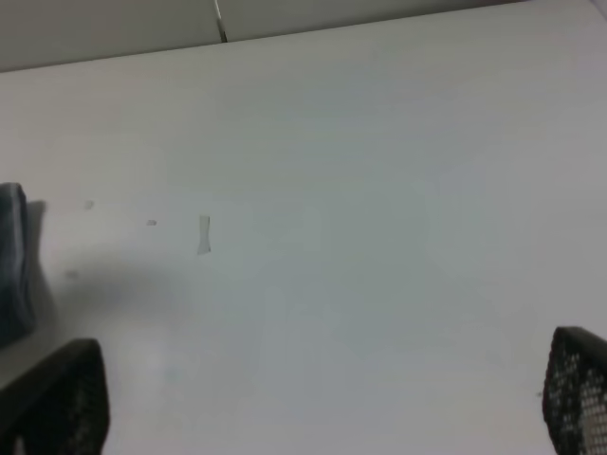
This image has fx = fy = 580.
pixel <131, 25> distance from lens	62cm.
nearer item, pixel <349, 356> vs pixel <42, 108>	Pixel <349, 356>.
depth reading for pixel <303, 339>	41cm.
